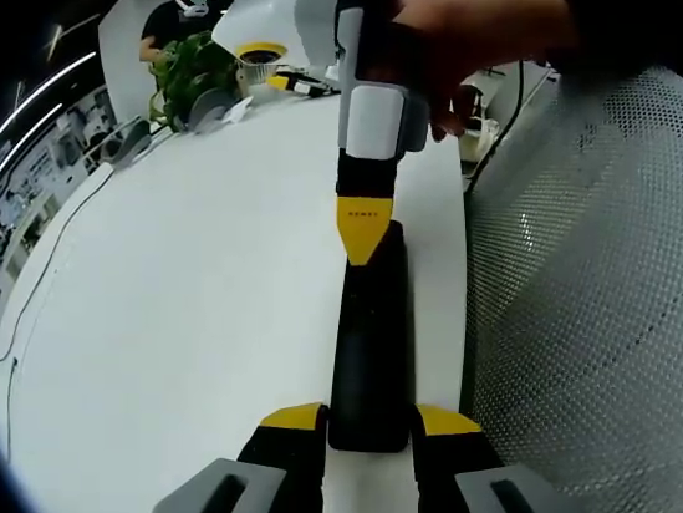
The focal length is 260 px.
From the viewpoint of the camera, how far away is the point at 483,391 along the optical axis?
0.378ft

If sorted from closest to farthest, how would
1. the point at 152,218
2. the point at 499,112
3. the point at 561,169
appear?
the point at 561,169 → the point at 152,218 → the point at 499,112

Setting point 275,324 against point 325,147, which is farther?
point 325,147

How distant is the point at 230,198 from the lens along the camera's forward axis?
0.257 m

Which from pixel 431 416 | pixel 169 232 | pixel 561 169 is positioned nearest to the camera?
pixel 431 416

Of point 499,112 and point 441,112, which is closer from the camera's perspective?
point 441,112

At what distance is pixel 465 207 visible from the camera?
221 millimetres

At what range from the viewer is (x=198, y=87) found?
428mm

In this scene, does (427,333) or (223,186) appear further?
(223,186)

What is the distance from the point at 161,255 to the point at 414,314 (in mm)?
235

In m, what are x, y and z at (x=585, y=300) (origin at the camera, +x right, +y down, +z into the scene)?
(0.107, 0.018, 0.077)

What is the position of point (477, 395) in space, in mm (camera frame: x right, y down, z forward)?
(74, 77, 116)

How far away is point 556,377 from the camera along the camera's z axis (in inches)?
3.08

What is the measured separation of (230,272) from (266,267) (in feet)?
0.101

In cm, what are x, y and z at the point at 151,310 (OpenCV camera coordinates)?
(-16.1, 4.1, 17.3)

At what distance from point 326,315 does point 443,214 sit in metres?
0.128

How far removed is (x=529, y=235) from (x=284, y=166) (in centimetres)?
25.5

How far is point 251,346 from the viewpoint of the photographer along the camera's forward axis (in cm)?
14.8

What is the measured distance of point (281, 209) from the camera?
23.2 centimetres

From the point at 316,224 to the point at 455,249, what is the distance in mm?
111

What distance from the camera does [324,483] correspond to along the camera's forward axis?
9.2 cm

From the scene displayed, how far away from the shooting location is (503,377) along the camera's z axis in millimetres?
109

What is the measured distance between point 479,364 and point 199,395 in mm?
170
